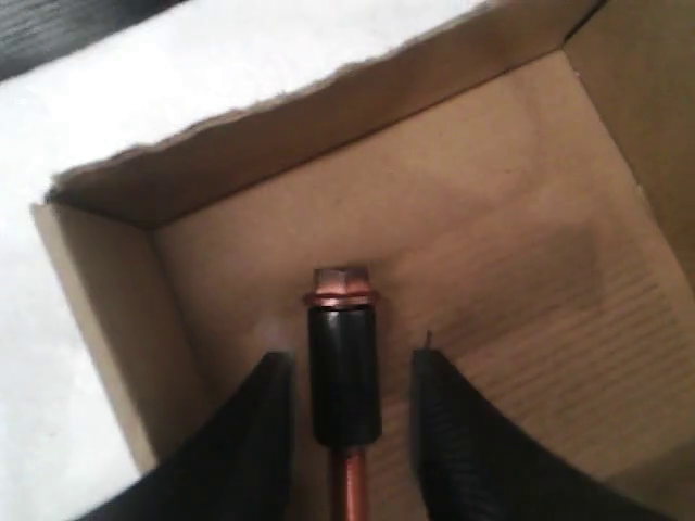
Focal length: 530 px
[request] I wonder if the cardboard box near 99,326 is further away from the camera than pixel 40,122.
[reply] no
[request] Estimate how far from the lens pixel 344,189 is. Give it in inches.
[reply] roughly 6.2 inches
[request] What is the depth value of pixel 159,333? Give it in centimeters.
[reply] roughly 12.7 centimeters
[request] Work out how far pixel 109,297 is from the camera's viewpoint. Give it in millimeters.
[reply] roughly 108 millimeters
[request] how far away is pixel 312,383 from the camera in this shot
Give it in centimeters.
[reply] roughly 13.5 centimeters
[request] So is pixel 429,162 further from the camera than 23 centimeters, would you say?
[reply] no
